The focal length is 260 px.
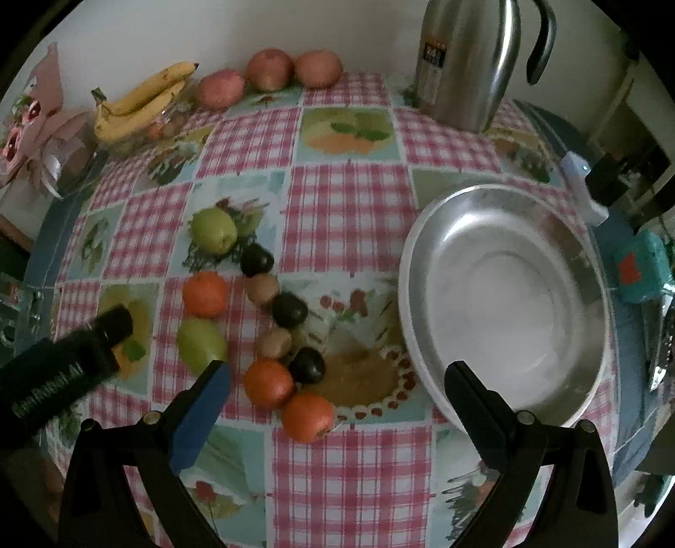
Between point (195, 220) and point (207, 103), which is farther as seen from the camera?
point (207, 103)

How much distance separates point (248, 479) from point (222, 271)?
180 millimetres

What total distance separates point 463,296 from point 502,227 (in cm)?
9.0

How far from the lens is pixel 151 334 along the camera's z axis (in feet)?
0.656

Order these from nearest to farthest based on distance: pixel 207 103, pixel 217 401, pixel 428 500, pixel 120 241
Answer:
1. pixel 217 401
2. pixel 428 500
3. pixel 120 241
4. pixel 207 103

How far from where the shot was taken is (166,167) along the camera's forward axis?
10.54 inches

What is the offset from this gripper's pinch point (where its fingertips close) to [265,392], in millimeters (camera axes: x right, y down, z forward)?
(-47, 30, 26)

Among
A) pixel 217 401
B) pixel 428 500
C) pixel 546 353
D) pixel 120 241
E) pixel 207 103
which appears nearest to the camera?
pixel 217 401

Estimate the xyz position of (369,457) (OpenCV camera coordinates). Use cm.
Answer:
(2.4, 12.4, 16.1)

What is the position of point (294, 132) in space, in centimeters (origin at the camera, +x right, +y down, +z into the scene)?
(-4.9, -18.7, 26.4)

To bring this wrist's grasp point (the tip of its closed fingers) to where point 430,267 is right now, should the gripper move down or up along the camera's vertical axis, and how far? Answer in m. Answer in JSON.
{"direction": "up", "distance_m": 0.055}

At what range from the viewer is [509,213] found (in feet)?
0.679

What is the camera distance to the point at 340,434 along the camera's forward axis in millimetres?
169

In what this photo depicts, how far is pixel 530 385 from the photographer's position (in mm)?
166

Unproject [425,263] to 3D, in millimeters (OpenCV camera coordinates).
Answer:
(70, -21, 195)

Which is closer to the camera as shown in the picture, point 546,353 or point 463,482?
point 463,482

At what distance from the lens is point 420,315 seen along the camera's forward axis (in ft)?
0.595

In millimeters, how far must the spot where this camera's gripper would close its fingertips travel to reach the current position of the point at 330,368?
61

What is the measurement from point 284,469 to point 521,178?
1.271 feet

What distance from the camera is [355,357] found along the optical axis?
0.188 metres

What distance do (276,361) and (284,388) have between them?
0.021 metres

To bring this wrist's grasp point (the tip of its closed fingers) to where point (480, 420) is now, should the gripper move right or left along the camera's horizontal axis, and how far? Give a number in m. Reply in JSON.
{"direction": "right", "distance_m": 0.048}

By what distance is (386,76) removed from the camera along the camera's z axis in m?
0.314

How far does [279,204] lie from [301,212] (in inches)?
0.96

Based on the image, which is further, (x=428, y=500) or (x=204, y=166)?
(x=204, y=166)

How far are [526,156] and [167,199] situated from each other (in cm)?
46.9

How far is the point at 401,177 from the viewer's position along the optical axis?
0.237 metres
